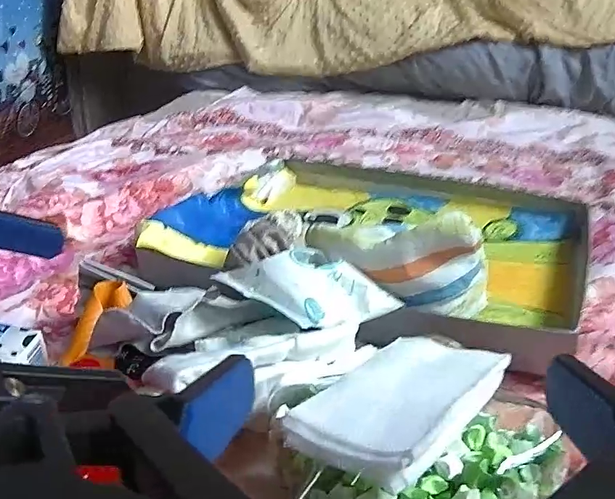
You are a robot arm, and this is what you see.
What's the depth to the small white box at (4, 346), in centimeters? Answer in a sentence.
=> The depth of the small white box at (4, 346) is 29.0 centimeters.
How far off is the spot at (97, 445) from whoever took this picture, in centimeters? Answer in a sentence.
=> Seen from the camera, the spot at (97, 445) lies at a depth of 8.8 centimeters.
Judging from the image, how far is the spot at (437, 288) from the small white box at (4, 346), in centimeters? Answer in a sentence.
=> The segment joining the spot at (437, 288) and the small white box at (4, 346) has a length of 25.7 centimeters.
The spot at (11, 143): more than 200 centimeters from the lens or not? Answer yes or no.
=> no
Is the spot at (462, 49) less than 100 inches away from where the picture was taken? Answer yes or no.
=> yes
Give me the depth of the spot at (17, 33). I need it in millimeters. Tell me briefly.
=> The spot at (17, 33) is at a depth of 1091 millimeters.
